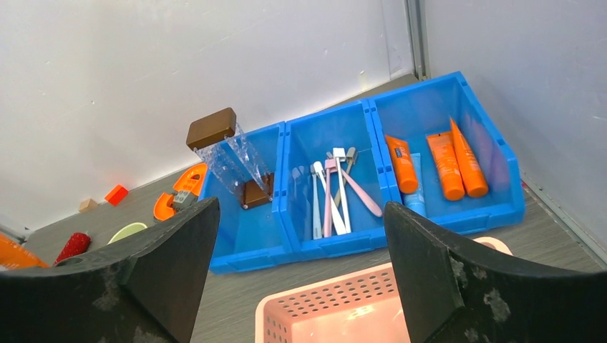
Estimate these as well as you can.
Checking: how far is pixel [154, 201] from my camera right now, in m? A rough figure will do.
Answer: Seen from the camera, pixel [154, 201] lies at a depth of 0.74 m.
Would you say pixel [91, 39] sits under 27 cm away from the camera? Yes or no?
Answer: no
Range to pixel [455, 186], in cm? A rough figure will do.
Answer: Pixel [455, 186] has a depth from the camera of 45 cm.
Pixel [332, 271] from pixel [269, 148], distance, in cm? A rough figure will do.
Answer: The actual distance between pixel [332, 271] and pixel [269, 148] is close to 26 cm.
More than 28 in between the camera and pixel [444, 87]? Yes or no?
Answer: no
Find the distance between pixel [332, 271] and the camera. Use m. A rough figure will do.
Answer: Pixel [332, 271] has a depth from the camera of 0.47 m.
